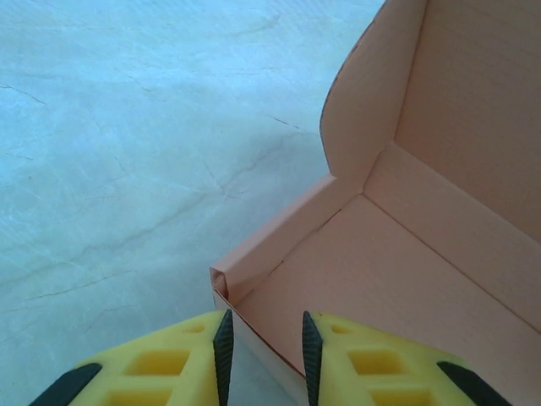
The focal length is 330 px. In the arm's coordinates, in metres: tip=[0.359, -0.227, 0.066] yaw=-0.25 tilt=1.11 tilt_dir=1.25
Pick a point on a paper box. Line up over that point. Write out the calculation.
Paper box: at (412, 243)
Spot straight below the gripper: (254, 361)
Offset right in the picture ≈ 0.082 m
Offset up in the picture ≈ 0.059 m
Picture right, in the arm's axes = (cos(yaw), sin(yaw)) = (cos(-0.25), sin(-0.25)) = (0.969, -0.247)
Picture up, in the arm's axes = (-sin(yaw), cos(yaw)) = (0.247, 0.969)
Move = offset right × picture right + offset up × picture up = 0.082 × (0.969, -0.247) + 0.059 × (0.247, 0.969) = (0.094, 0.037) m
New position = tip + move = (0.359, -0.227) + (0.094, 0.037) = (0.453, -0.190) m
Length of the move = √(0.094² + 0.037²) = 0.101 m
Lined up already (within 0.02 m)? 0.101 ≥ 0.02, so no
